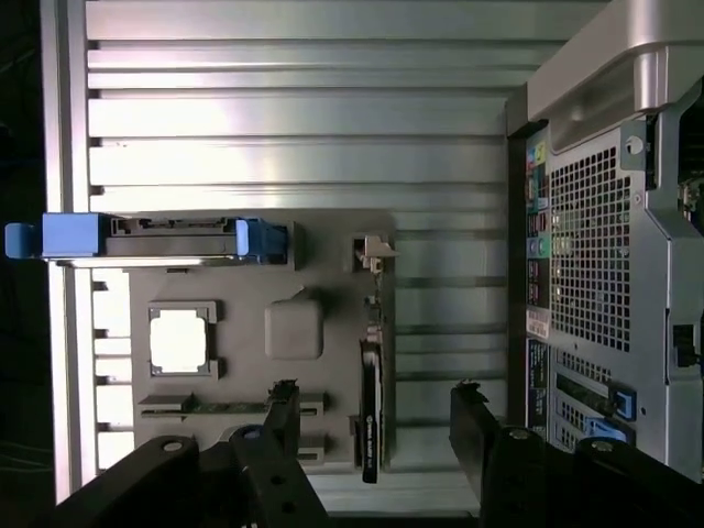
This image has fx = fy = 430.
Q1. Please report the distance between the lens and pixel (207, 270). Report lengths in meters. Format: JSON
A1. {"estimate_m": 0.354}

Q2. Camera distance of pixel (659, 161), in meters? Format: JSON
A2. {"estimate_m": 0.210}

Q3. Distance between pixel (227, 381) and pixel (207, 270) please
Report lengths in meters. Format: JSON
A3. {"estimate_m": 0.093}

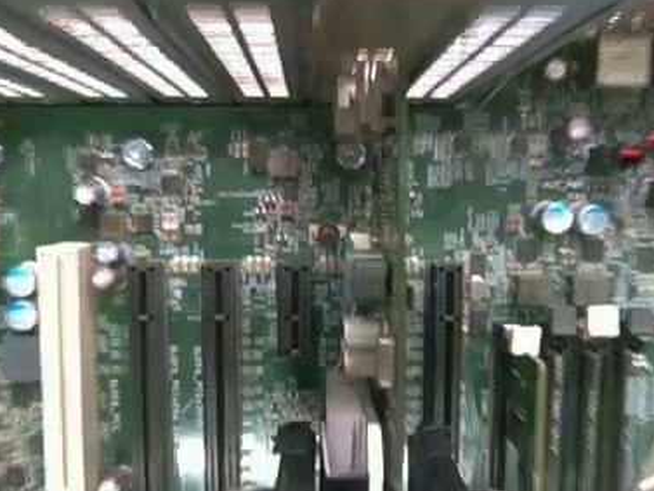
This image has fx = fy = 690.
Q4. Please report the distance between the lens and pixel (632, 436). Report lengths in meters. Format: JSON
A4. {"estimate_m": 0.195}

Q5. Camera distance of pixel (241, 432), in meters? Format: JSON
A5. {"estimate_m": 0.192}

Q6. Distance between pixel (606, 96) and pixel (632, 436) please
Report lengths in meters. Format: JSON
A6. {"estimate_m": 0.096}

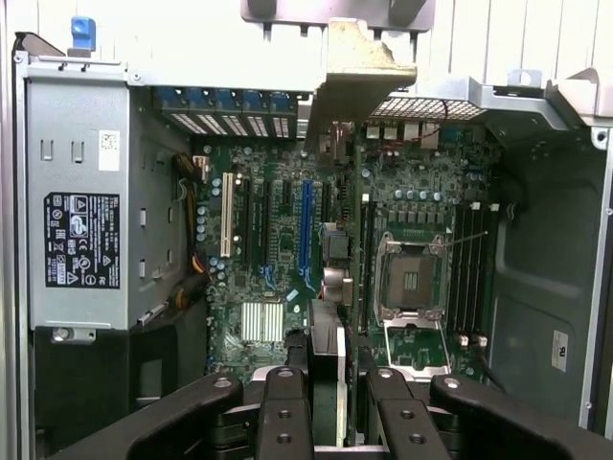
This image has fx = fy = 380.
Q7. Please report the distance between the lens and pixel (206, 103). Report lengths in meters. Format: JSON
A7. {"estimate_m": 0.280}

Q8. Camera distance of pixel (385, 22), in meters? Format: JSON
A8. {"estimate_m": 0.403}

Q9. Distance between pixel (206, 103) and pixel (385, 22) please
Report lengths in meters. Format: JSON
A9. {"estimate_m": 0.240}

